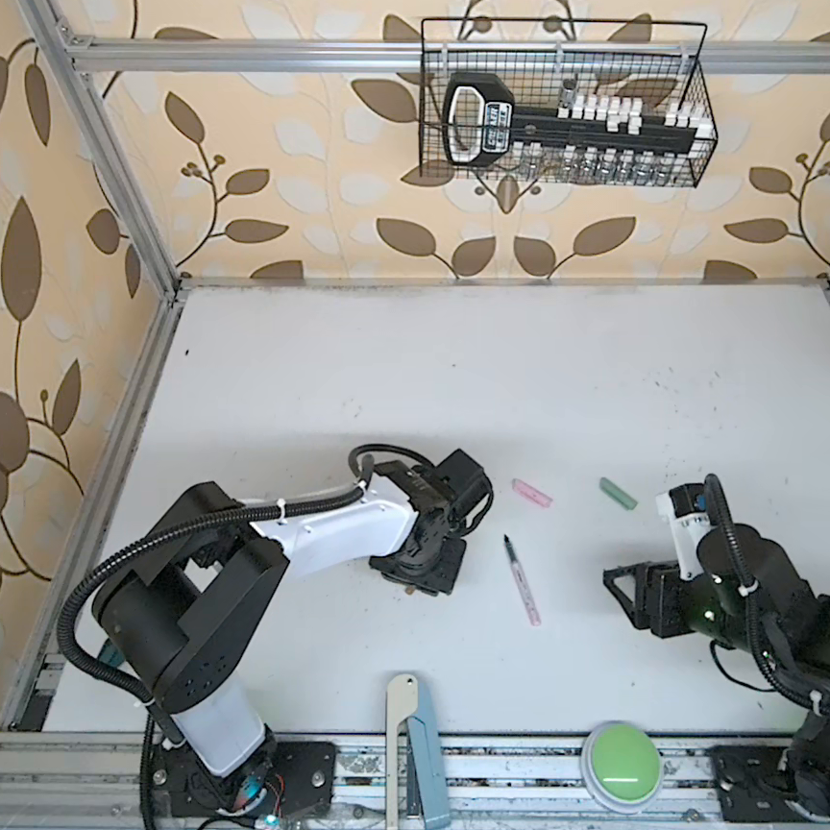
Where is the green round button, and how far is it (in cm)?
(621, 769), 74.1 cm
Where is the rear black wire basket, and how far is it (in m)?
(503, 103), 0.825 m
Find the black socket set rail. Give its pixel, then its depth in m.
(482, 121), 0.847 m
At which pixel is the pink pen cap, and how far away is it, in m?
(528, 491), 0.966 m
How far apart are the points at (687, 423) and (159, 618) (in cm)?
79.7
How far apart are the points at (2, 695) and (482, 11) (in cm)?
103.0
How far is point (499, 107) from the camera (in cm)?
83.1
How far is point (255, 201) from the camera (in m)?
1.130
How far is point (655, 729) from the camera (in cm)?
78.8
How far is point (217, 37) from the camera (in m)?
0.936
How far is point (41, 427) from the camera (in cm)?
92.5
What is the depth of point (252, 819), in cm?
72.1
